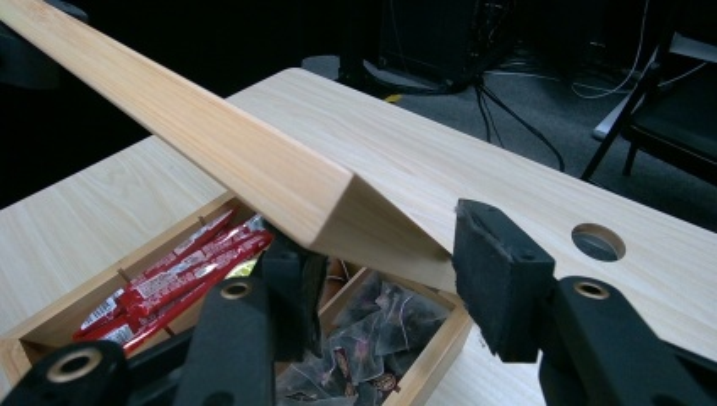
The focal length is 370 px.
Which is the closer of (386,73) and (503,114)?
(503,114)

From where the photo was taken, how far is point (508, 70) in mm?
1906

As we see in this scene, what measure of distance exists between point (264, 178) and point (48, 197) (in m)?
0.52

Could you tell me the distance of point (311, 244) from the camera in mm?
61

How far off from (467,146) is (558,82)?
1673 millimetres

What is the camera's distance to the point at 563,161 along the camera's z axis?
140.4 cm

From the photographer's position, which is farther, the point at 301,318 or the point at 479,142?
the point at 479,142

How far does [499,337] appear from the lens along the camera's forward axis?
0.242 feet

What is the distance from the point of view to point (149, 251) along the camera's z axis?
11.25 inches

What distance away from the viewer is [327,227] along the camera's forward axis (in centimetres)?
6.2

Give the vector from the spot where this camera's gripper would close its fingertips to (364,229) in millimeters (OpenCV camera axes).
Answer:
(-8, -1, -43)

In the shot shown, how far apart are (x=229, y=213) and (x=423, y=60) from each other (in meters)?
1.62

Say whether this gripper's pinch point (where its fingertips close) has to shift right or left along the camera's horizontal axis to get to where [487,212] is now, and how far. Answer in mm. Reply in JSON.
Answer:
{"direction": "right", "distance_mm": 22}

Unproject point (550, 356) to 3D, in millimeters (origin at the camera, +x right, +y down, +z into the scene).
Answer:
(35, 28, 67)

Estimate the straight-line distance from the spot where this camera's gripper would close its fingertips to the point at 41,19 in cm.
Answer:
17.8

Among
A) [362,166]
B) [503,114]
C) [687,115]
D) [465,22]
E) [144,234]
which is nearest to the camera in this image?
[144,234]

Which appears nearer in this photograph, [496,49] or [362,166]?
[362,166]

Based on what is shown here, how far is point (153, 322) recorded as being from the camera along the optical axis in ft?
0.80

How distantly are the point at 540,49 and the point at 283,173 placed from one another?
2.05 metres

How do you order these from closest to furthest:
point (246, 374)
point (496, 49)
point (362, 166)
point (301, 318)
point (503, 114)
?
point (246, 374) < point (301, 318) < point (362, 166) < point (503, 114) < point (496, 49)

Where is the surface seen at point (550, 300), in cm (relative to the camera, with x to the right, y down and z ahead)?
(3.6, 1.8, 6.9)

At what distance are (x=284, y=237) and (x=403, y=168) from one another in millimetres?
392

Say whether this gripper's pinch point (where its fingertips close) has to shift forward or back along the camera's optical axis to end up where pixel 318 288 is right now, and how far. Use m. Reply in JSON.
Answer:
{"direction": "back", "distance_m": 0.028}

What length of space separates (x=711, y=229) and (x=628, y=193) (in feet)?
0.79

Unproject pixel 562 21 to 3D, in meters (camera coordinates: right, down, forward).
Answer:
(0.875, -0.776, 1.560)

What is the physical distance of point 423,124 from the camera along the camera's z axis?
1.726 ft

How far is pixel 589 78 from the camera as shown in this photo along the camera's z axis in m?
1.84
